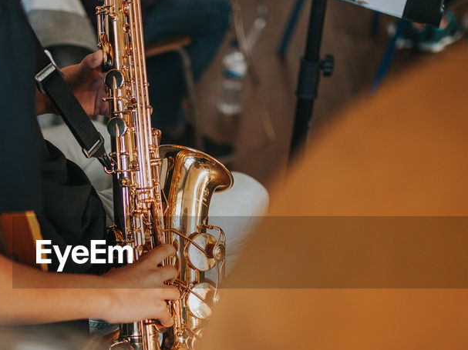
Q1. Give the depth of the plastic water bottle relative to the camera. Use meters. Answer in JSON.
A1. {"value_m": 2.34}

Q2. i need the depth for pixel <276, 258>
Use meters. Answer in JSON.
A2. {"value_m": 0.46}

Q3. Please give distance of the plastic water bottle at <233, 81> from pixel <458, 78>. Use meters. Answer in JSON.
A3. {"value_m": 1.95}

